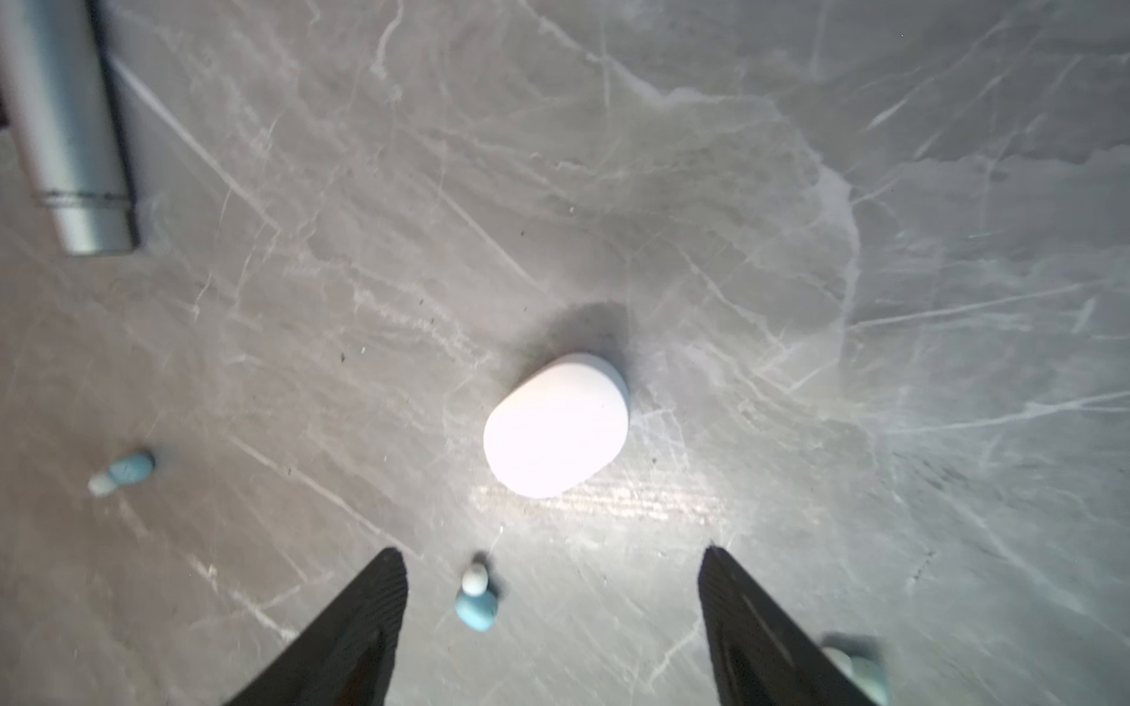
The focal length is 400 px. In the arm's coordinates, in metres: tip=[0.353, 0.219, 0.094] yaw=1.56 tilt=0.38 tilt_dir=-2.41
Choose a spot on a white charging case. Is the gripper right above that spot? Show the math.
White charging case: at (557, 425)
Spot straight below the gripper: (585, 459)
Gap right in the picture: about -0.010 m
Gap up in the picture: about 0.012 m
Picture right, in the arm's axes = (cos(yaw), sin(yaw)) = (cos(1.56), sin(1.56)) = (0.011, 1.000)
Picture up, in the arm's axes = (-sin(yaw), cos(yaw)) = (-1.000, 0.011)
Move = gap right * picture right + gap up * picture up = -0.010 * (0.011, 1.000) + 0.012 * (-1.000, 0.011) = (-0.012, -0.010) m
Target = tip + move = (0.353, 0.219) + (-0.012, -0.010) = (0.341, 0.209) m
Distance to move = sqrt((-0.012)^2 + (-0.010)^2) = 0.016 m
Lined up (within 0.02 m)? 0.016 < 0.02, so yes
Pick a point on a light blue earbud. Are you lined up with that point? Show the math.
Light blue earbud: at (475, 602)
Spot straight below the gripper: (585, 459)
Gap right in the picture: about -0.053 m
Gap up in the picture: about -0.081 m
Picture right, in the arm's axes = (cos(yaw), sin(yaw)) = (cos(1.56), sin(1.56)) = (0.011, 1.000)
Picture up, in the arm's axes = (-sin(yaw), cos(yaw)) = (-1.000, 0.011)
Move = gap right * picture right + gap up * picture up = -0.053 * (0.011, 1.000) + (-0.081) * (-1.000, 0.011) = (0.080, -0.054) m
Target = tip + move = (0.353, 0.219) + (0.080, -0.054) = (0.433, 0.165) m
Distance to move = sqrt(0.080^2 + (-0.054)^2) = 0.097 m
Lined up (within 0.02 m)? 0.097 >= 0.02, so no
